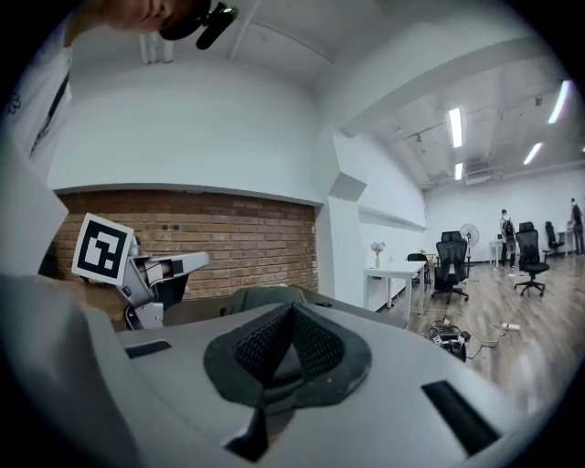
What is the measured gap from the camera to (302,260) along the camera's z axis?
113.1cm

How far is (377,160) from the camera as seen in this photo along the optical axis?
1.90 m

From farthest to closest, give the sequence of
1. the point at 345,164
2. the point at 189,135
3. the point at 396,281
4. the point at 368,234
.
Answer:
the point at 396,281, the point at 368,234, the point at 345,164, the point at 189,135

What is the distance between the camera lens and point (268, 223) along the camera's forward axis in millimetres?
1015

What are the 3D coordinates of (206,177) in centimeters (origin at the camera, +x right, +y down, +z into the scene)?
(-50.9, -33.4, 69.4)

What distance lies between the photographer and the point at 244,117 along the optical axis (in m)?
0.85

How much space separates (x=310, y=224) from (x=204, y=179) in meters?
0.88

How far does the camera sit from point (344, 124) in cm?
102.7

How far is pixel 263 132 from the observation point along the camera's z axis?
919mm

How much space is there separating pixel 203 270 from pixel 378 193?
7.036 ft

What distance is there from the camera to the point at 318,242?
1.20 m

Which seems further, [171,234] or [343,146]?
[343,146]

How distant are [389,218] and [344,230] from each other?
4.937 ft

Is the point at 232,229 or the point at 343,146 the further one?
the point at 343,146

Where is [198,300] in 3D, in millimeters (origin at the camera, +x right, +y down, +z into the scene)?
(-579, 400, 703)

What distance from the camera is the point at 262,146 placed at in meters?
0.91

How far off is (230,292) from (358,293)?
3.601ft

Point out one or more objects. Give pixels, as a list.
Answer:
- bag [259, 294]
